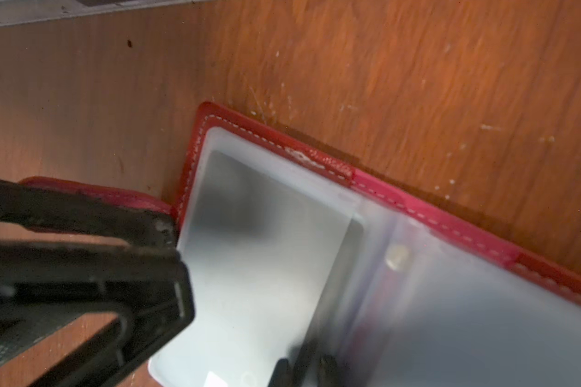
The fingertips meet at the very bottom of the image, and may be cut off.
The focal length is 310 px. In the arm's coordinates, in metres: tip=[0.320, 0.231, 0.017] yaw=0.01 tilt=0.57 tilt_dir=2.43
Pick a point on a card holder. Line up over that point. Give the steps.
Card holder: pixel (431, 302)
Spot straight below the gripper: (301, 375)
Error right in the picture ≈ 0.035 m
Error up in the picture ≈ 0.027 m
Picture right, in the arm's axes = (cos(yaw), sin(yaw)) = (cos(0.01), sin(0.01)) = (1.000, 0.010)
Picture up, in the arm's axes = (-sin(yaw), cos(yaw)) = (-0.010, 1.000)
Move = error right · picture right + error up · picture up = 0.035 · (1.000, 0.010) + 0.027 · (-0.010, 1.000) = (0.035, 0.027) m
New position = tip + move = (0.320, 0.231) + (0.035, 0.027) = (0.355, 0.258) m
Length of the move = √(0.035² + 0.027²) = 0.044 m
Lined up already (within 0.02 m)? 0.044 ≥ 0.02, so no
